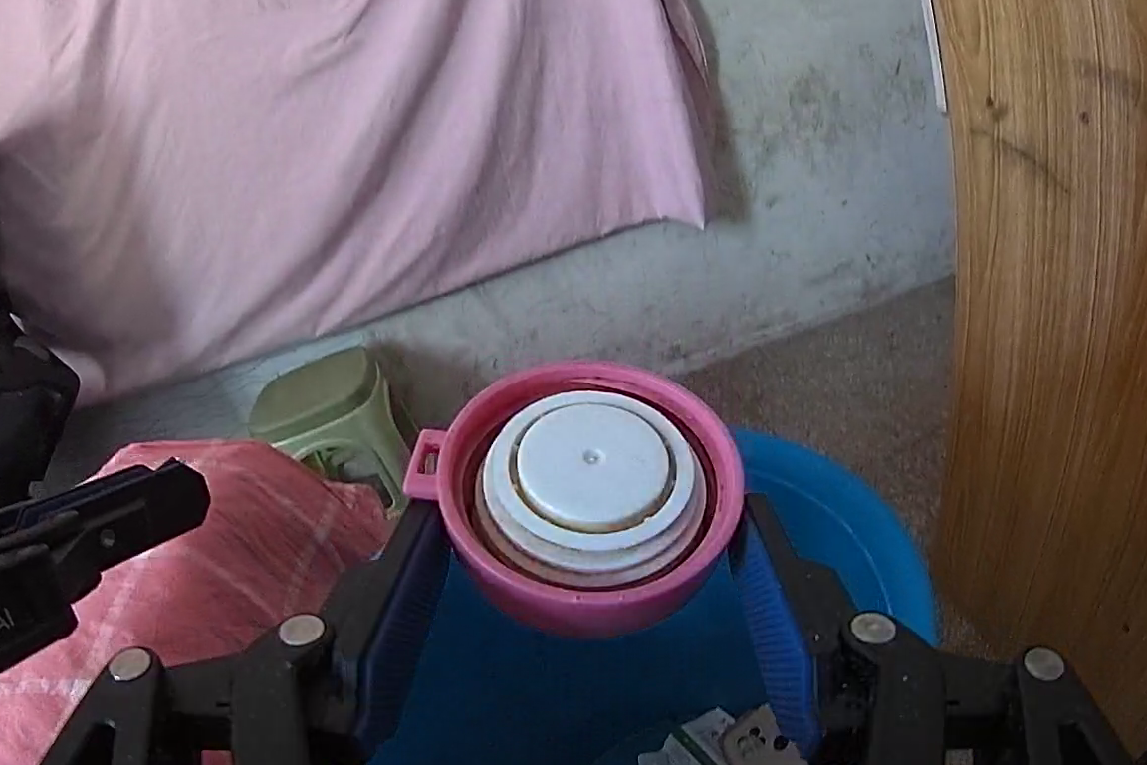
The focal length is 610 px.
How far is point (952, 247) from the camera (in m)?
1.32
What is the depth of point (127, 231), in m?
0.89
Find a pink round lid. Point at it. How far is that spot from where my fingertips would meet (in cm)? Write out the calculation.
Where the fingertips would meet: at (587, 527), depth ≈ 12.9 cm
Pink round lid: at (593, 601), depth ≈ 9.6 cm
Forward = object depth - fingertip depth = 9.6 - 12.9 = -3.3 cm
Right of the fingertips ≈ 0.1 cm
Down from the fingertips ≈ 0.4 cm
Distance = √(forward² + right² + down²) = √((-3.3)² + 0.1² + 0.4²) = 3.3 cm
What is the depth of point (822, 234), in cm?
122.9
